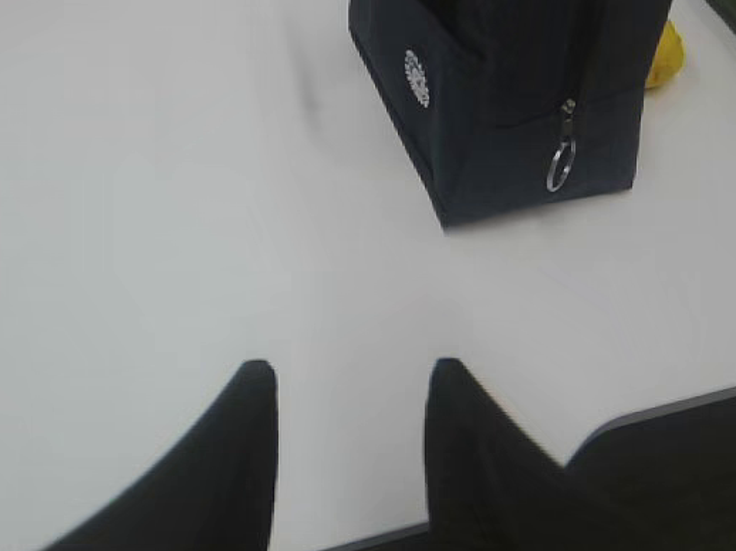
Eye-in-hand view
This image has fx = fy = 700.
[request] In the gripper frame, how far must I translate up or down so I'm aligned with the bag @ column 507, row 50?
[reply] 3.5 cm up
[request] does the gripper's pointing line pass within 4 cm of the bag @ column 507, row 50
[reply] No
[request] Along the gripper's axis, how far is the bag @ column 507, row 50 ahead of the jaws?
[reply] 23.2 cm
